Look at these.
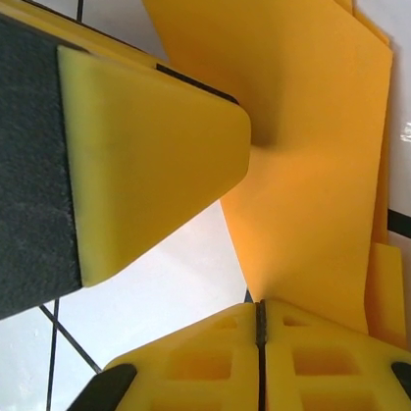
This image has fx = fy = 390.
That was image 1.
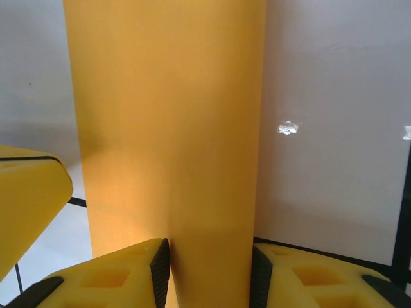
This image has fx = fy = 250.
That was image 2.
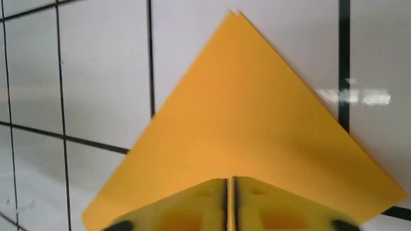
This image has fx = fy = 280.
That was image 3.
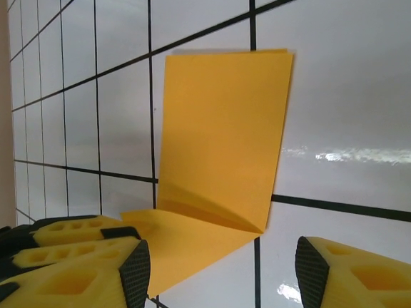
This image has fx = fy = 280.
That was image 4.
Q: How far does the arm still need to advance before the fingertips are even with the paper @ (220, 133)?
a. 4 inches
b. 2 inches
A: a
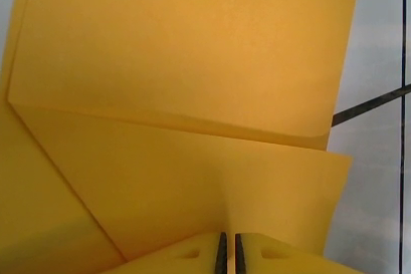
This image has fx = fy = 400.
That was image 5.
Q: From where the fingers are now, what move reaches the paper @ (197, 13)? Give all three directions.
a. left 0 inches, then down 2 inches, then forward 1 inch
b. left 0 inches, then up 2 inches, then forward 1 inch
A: b
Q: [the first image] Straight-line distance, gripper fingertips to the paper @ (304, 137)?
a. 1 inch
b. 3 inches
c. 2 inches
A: c
